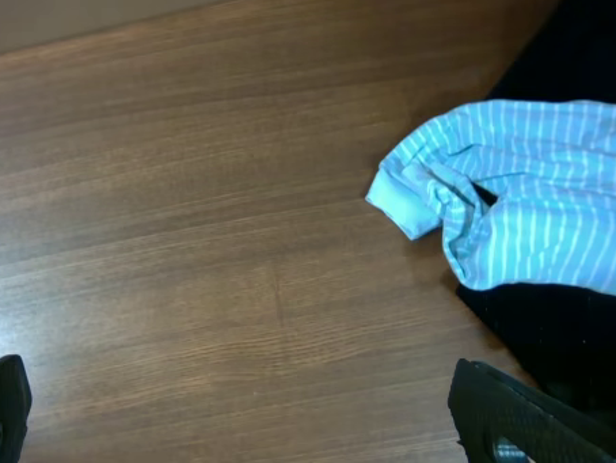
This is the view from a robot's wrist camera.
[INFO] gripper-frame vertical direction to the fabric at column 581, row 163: down
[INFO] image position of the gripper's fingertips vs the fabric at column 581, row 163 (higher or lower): lower
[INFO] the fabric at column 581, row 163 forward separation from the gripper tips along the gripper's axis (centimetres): 25
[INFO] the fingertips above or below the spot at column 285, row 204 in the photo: below
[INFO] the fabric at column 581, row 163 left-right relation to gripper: right
